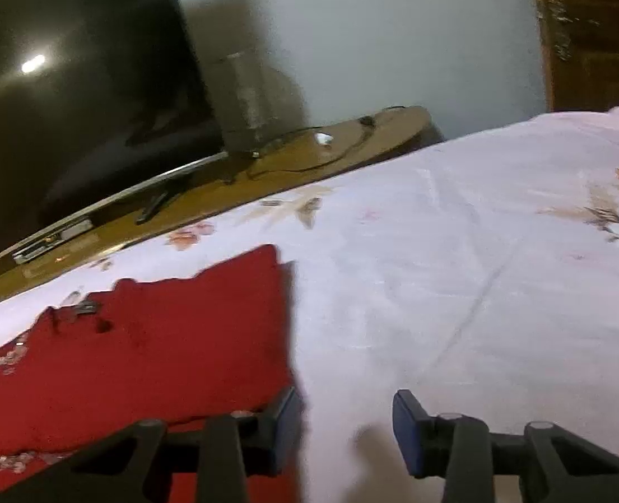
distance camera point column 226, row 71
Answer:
0.928 metres
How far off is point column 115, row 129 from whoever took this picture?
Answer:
0.836 metres
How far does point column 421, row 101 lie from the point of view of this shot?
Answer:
1.156 metres
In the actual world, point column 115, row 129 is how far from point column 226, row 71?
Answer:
0.292 metres
